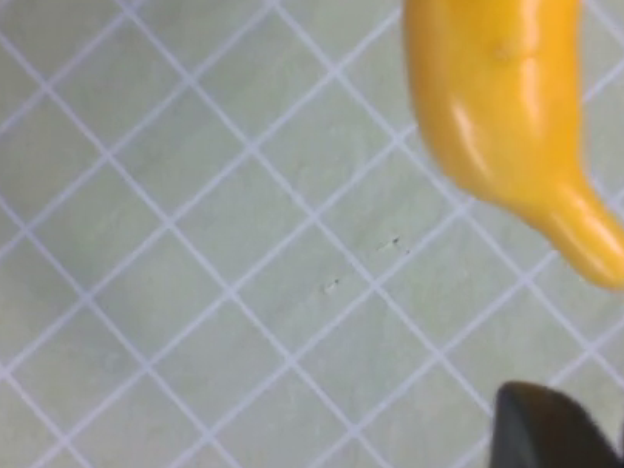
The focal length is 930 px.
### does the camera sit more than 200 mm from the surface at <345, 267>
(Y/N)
Y

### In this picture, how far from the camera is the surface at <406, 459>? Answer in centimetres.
approximately 40.4 cm

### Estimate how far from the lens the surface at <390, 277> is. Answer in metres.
approximately 0.409 m

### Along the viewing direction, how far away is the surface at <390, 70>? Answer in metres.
approximately 0.417 m

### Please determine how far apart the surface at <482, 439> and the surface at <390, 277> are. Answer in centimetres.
approximately 7.9 cm

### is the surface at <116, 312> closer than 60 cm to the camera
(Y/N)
Y

